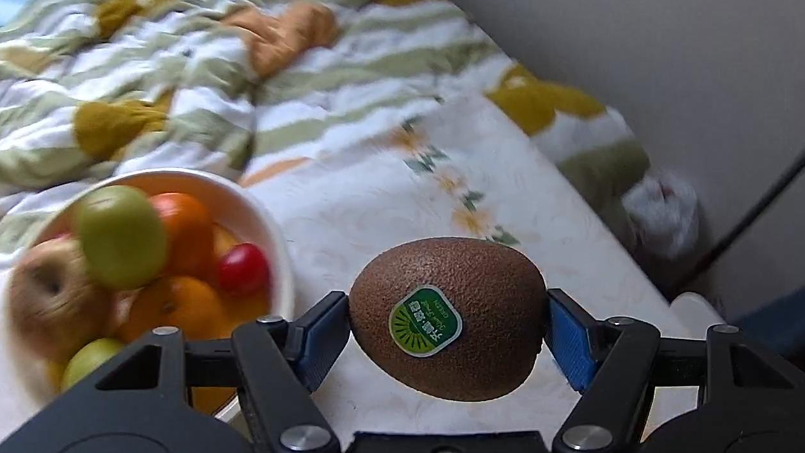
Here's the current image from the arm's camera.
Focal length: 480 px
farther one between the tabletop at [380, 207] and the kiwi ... tabletop
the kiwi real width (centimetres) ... 6
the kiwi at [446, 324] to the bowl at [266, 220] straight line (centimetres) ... 18
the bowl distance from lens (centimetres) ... 27
